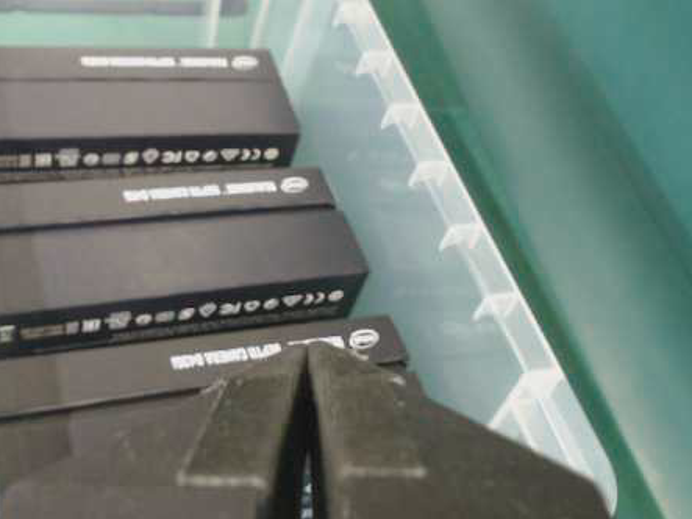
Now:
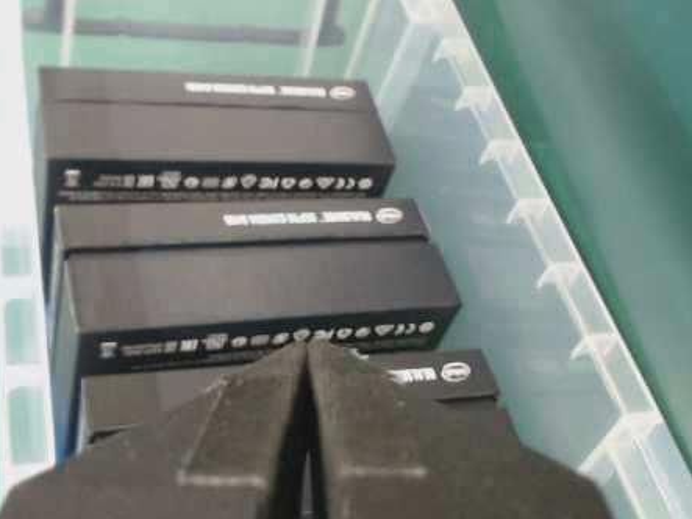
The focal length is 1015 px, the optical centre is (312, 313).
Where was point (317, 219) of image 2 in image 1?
[221, 192]
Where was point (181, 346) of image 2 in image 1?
[83, 326]
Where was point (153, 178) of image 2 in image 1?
[51, 157]
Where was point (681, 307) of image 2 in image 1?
[598, 264]
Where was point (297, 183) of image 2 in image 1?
[201, 156]
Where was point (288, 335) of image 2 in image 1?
[194, 310]
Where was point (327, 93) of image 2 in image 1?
[228, 63]
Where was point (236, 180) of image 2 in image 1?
[138, 155]
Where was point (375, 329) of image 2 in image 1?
[283, 299]
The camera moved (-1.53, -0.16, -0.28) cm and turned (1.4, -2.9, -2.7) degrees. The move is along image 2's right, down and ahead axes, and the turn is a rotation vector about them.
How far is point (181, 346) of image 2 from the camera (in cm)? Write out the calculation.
Match in image 1: (83, 326)
Lens distortion: small
With the camera's turn undone = (83, 326) rotated by (-1.4, 2.9, 2.7) degrees = (135, 341)
Shift in x = 135 − 181 = -46 px
Pixels from centre = 135 − 312 = -177 px
Depth = (focal length × move right − pixels from centre × move ahead) ÷ shift = (1015 × (-1.53) − (-177) × (-0.28)) ÷ (-46) = (-1552.95 − 49.56) ÷ (-46) = -1602.51 ÷ (-46) = 34.8 cm
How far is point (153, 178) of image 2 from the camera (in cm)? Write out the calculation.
Match in image 1: (51, 157)
Lens distortion: small
With the camera's turn undone = (51, 157) rotated by (-1.4, 2.9, 2.7) degrees = (113, 173)
Shift in x = 113 − 153 = -40 px
Pixels from centre = 113 − 312 = -199 px
Depth = (focal length × move right − pixels from centre × move ahead) ÷ shift = (1015 × (-1.53) − (-199) × (-0.28)) ÷ (-40) = (-1552.95 − 55.72) ÷ (-40) = -1608.67 ÷ (-40) = 40.2 cm
